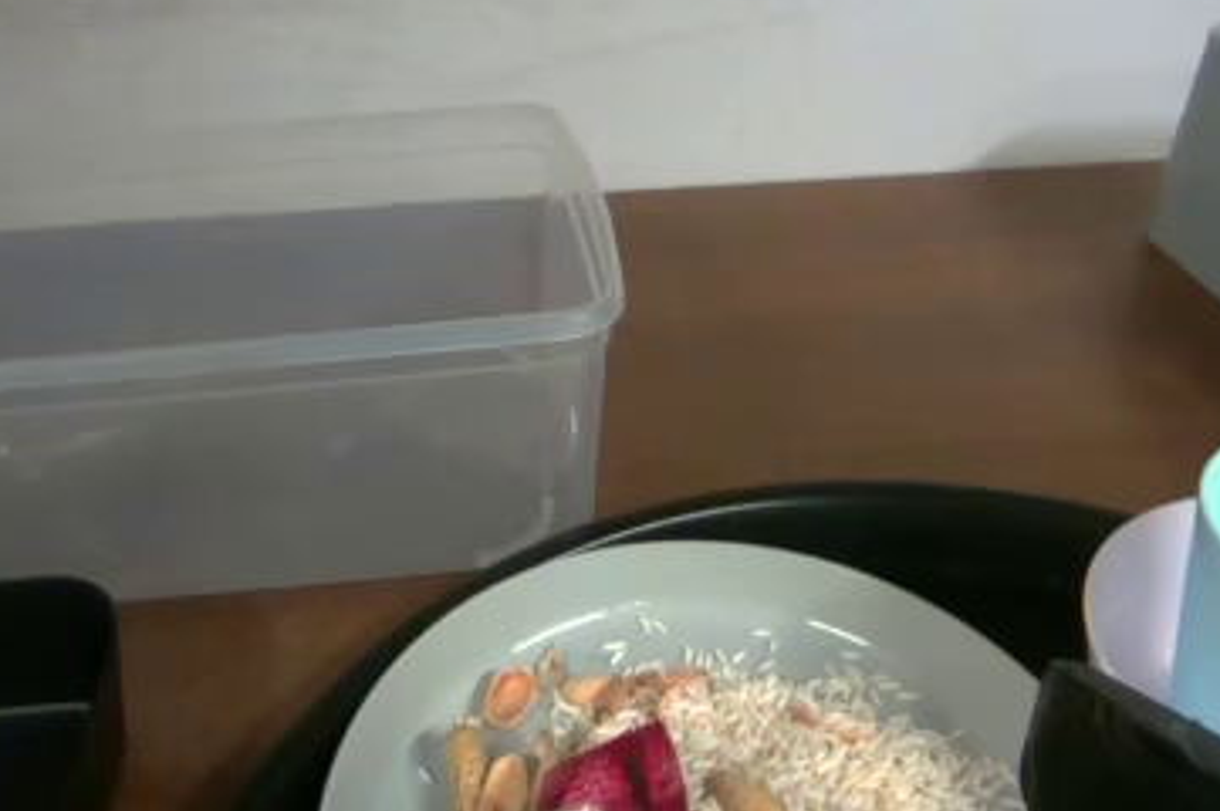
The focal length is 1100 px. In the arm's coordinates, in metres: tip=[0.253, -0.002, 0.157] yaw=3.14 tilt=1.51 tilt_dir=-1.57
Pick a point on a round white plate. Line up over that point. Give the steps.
Round white plate: at (721, 593)
Where the gripper would land: below the picture
Error right in the picture ≈ 0.057 m
Error up in the picture ≈ 0.176 m
Picture right, in the arm's axes = (cos(yaw), sin(yaw)) = (cos(3.14), sin(3.14)) = (-1.000, 0.002)
Picture up, in the arm's axes = (-sin(yaw), cos(yaw)) = (-0.002, -1.000)
Move = error right · picture right + error up · picture up = 0.057 · (-1.000, 0.002) + 0.176 · (-0.002, -1.000) = (-0.057, -0.176) m
Goal = tip + move = (0.253, -0.002) + (-0.057, -0.176) = (0.196, -0.178) m
Length of the move = √((-0.057)² + (-0.176)²) = 0.185 m
Lined up to begin with (within 0.02 m)? 0.185 ≥ 0.02, so no
